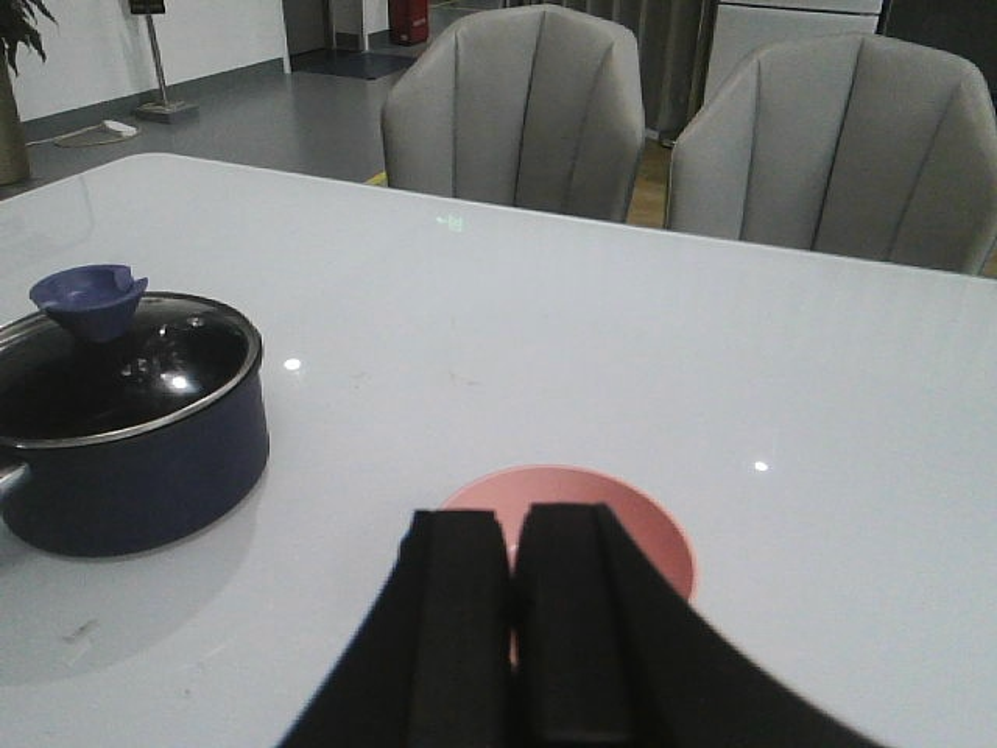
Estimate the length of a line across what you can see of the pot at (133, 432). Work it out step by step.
Real size ≈ 14.8 cm
Edges: (133, 289), (133, 552)
Size in pixels = 552 - 289 = 263 px
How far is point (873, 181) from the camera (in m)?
1.141
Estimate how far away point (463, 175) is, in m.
1.423
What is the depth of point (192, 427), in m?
0.411
